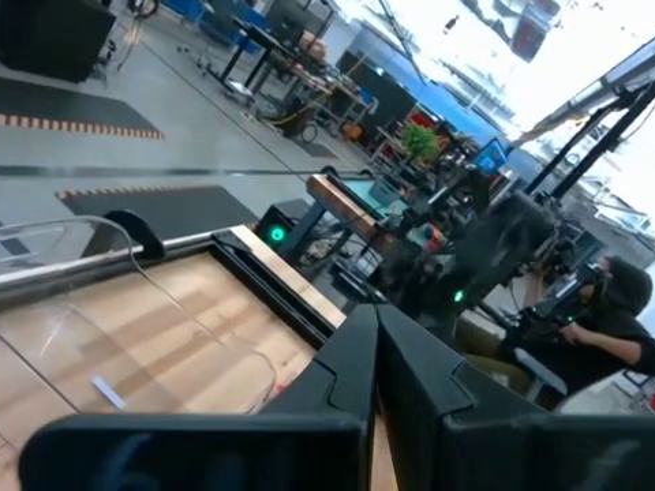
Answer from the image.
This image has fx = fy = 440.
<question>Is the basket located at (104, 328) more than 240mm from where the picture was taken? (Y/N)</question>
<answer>Y.</answer>
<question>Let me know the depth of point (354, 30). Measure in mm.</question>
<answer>4994mm.</answer>
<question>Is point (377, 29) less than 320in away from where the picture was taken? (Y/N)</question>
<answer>Y.</answer>
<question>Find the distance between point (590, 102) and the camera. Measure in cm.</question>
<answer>339.1cm.</answer>
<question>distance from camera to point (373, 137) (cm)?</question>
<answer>503.9cm.</answer>
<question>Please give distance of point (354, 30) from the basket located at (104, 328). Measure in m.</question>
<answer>5.190m.</answer>
